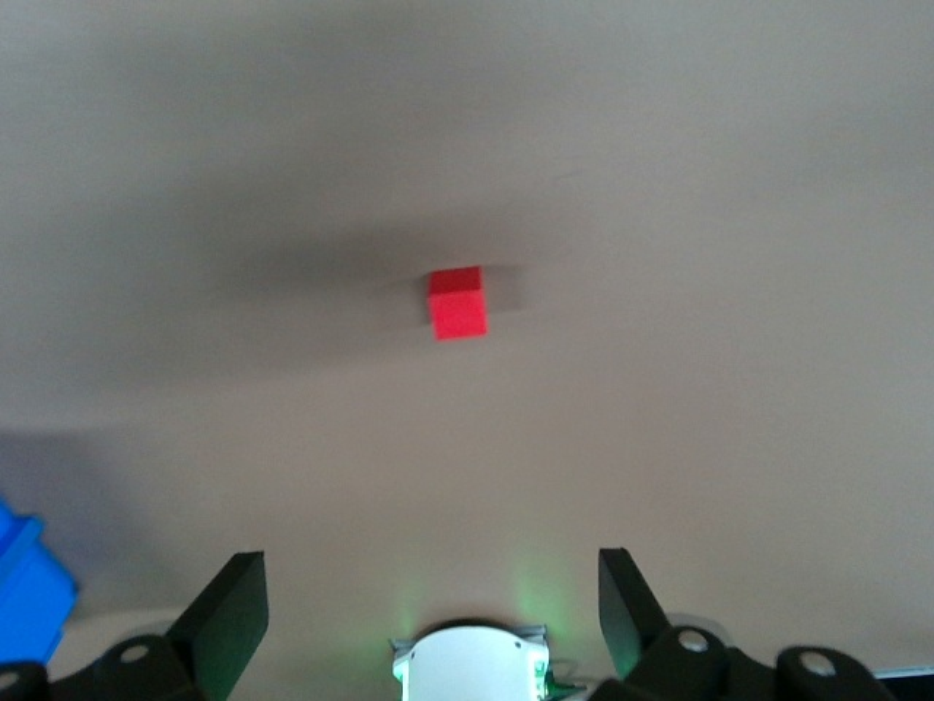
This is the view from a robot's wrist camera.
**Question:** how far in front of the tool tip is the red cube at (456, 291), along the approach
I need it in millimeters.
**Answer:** About 216 millimeters

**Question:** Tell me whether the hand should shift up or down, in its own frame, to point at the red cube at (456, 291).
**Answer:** Up

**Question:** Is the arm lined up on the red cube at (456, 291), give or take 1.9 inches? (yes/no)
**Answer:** No

